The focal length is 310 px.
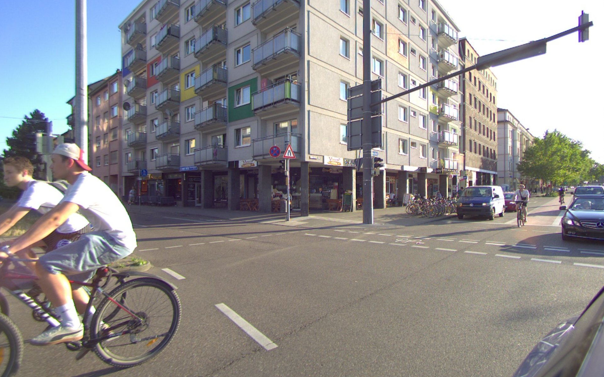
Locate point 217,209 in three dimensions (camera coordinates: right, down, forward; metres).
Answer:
(-6.56, 1.54, 24.24)

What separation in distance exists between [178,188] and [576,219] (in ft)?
99.2

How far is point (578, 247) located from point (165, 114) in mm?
31590

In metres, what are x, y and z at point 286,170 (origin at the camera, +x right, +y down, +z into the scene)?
(-1.14, -1.28, 23.25)

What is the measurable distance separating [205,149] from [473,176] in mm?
37003

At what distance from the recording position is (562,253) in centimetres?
741

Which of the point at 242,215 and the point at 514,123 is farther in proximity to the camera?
the point at 514,123

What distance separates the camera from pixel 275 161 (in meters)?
19.5

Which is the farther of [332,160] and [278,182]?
[278,182]

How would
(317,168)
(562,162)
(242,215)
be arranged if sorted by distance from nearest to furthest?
(242,215) < (317,168) < (562,162)

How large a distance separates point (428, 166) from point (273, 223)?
1963 centimetres

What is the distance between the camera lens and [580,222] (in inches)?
375

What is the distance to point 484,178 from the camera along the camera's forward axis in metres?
51.8

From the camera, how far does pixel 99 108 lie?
4450cm

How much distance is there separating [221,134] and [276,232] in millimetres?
14826

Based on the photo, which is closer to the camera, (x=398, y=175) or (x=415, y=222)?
(x=415, y=222)

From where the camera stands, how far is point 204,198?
84.1 ft

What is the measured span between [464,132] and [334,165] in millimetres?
27190

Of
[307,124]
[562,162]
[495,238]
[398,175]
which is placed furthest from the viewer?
[562,162]

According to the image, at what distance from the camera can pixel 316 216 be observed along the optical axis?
17.7 metres

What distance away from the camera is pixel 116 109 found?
38.9 metres

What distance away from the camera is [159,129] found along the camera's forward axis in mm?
28961

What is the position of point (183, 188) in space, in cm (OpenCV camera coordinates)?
(-1064, -3, 2809)
